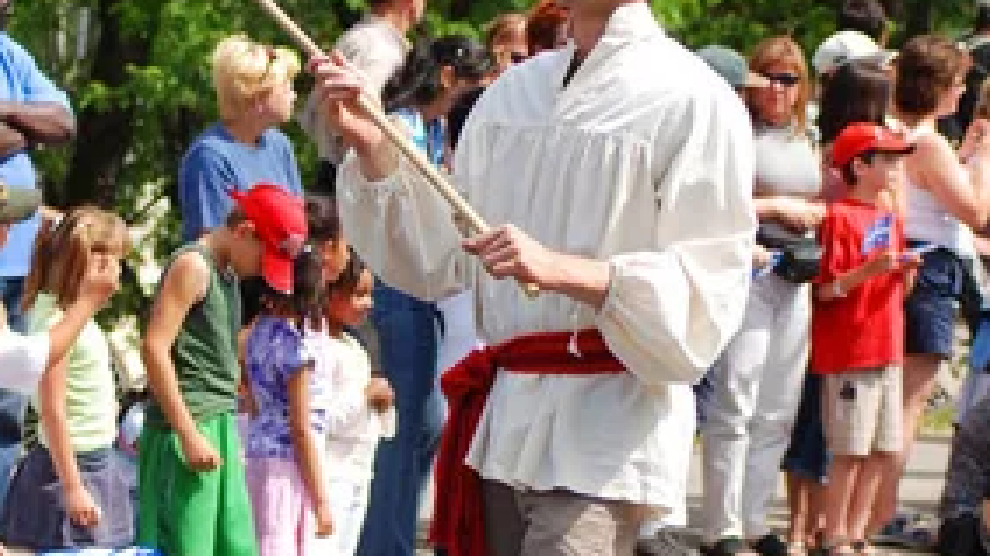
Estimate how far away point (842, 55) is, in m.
14.578
